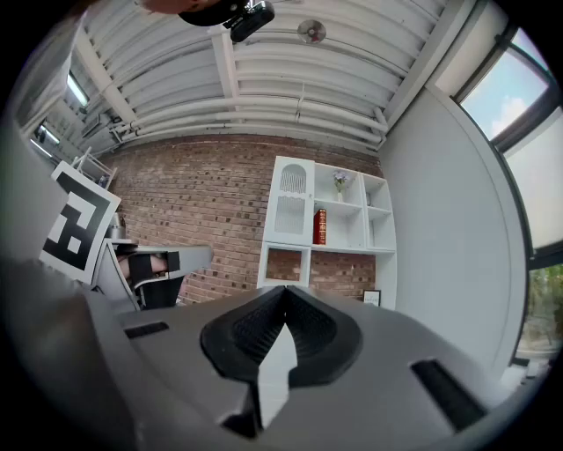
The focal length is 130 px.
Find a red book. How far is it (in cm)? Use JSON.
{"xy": [321, 226], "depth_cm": 90.5}
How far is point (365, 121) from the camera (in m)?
1.008
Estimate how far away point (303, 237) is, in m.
0.793
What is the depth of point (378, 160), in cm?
144.9
